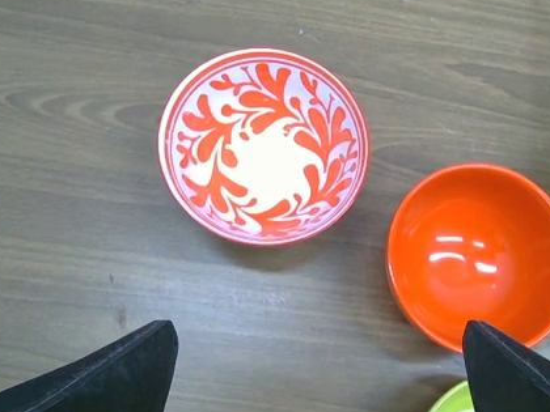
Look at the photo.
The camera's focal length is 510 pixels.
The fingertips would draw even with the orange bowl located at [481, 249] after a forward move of 5.3in.
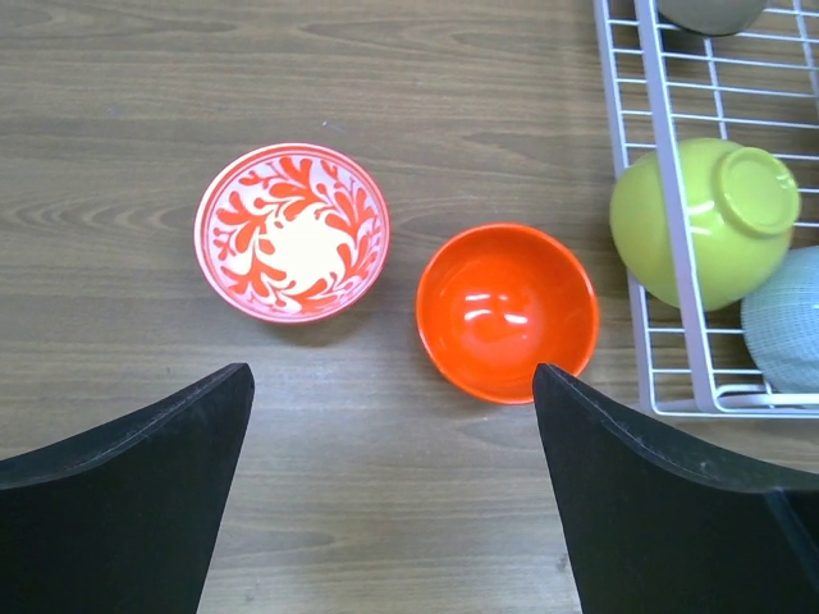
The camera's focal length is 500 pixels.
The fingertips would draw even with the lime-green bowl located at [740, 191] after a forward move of 5.7in.
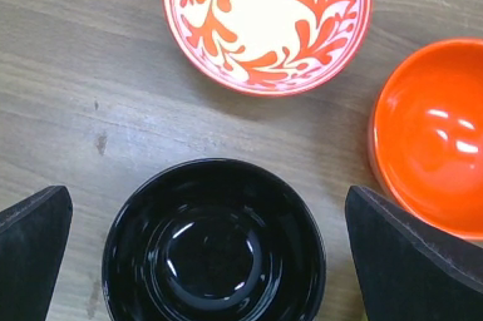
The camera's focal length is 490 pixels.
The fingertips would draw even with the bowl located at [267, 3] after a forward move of 7.2in.
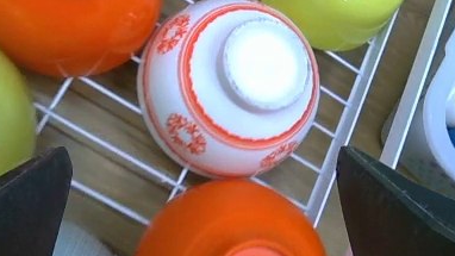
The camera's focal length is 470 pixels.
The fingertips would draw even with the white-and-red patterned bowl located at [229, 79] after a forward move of 3.0in.
